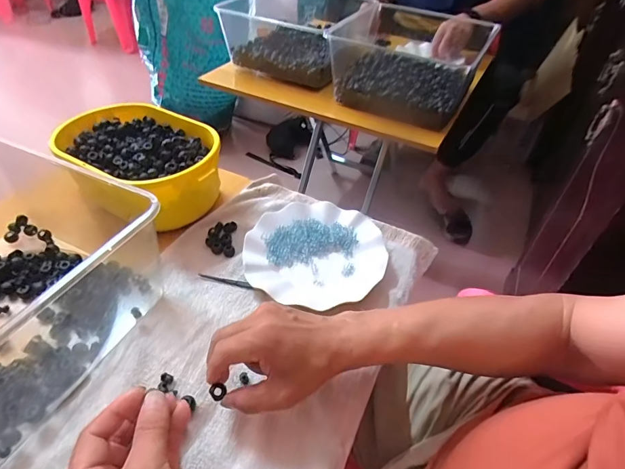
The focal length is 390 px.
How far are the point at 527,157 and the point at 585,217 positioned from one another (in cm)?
112.2

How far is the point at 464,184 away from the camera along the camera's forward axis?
169.1 cm

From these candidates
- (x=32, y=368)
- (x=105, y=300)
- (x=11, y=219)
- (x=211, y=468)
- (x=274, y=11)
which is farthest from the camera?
(x=274, y=11)

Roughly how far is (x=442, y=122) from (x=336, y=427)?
709mm

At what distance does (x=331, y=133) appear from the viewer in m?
1.646

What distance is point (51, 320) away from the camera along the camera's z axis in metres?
0.439

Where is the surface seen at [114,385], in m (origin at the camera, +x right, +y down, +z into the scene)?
(-0.200, 0.153, 0.394)

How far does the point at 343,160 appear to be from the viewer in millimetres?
1565

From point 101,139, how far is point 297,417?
0.470 metres

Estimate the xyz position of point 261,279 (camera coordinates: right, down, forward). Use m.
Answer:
(-0.063, 0.055, 0.476)

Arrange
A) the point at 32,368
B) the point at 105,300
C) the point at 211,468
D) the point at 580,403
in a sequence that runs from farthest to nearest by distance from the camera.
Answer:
the point at 105,300 → the point at 32,368 → the point at 211,468 → the point at 580,403

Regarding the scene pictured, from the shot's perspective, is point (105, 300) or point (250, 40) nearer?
point (105, 300)

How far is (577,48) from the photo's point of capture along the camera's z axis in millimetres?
1395

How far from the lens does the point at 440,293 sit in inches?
45.83

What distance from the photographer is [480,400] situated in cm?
43.2

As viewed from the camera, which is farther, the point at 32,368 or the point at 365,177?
the point at 365,177

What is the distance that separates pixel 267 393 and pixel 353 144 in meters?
1.463

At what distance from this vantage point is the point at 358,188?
169.0 centimetres

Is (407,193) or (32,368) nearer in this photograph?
(32,368)

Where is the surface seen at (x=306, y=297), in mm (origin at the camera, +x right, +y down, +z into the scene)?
(-7, 77, 476)

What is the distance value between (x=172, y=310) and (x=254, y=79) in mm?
697

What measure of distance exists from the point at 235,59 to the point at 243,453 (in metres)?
0.890

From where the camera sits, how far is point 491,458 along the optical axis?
287mm
